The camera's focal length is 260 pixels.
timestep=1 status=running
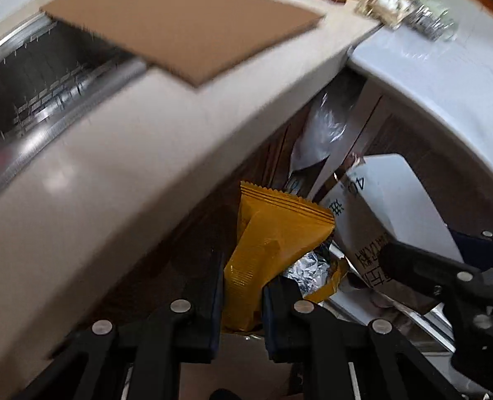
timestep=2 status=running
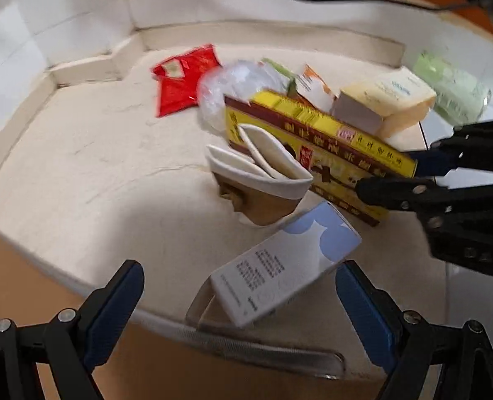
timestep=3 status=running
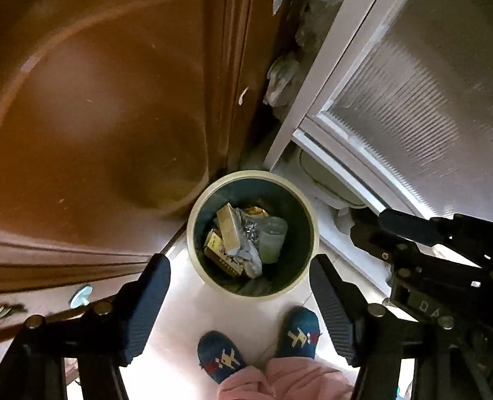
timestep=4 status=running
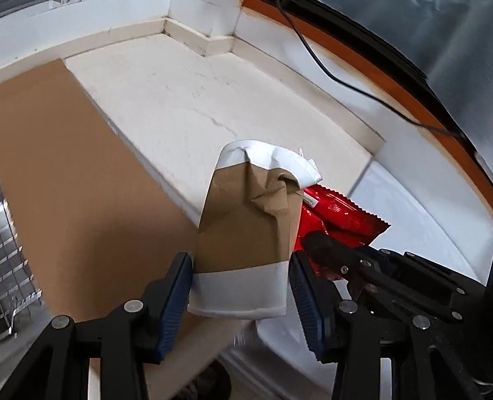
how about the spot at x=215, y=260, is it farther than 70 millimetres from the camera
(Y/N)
Y

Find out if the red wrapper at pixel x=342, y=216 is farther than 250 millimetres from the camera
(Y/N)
N

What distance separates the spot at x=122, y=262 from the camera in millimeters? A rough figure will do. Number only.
204

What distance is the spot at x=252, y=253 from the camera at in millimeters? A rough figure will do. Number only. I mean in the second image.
138

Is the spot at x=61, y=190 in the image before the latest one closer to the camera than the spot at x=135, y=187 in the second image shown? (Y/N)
Y

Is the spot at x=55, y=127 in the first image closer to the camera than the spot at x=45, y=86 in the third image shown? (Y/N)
N

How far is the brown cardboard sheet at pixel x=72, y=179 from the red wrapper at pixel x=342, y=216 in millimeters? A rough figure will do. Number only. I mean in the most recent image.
260

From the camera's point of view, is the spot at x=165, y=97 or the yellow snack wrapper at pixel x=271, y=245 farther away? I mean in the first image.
spot at x=165, y=97

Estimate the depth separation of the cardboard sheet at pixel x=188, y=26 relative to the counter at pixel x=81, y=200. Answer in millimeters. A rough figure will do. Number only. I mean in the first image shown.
70

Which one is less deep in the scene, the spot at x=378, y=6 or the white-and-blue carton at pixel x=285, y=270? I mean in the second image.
white-and-blue carton at pixel x=285, y=270

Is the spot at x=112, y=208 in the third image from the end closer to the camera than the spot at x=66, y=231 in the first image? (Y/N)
N

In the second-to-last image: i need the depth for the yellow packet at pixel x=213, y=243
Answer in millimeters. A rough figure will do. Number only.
545

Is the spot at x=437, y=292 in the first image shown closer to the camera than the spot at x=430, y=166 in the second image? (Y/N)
Y

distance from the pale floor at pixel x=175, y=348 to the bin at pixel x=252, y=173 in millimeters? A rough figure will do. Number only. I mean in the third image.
503

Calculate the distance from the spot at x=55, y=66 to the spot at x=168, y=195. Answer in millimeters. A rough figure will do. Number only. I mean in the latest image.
358

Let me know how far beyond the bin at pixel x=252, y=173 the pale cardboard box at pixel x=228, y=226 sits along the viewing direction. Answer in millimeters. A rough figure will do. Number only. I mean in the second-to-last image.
83

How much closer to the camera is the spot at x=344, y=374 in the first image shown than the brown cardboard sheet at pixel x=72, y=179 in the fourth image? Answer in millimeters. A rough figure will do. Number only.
180

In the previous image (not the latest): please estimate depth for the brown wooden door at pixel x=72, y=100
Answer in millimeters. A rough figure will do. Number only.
85

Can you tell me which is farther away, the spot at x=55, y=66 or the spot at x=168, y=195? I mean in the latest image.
spot at x=55, y=66

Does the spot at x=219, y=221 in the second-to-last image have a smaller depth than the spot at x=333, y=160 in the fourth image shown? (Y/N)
N

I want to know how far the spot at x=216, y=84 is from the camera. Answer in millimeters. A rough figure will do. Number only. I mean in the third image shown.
202

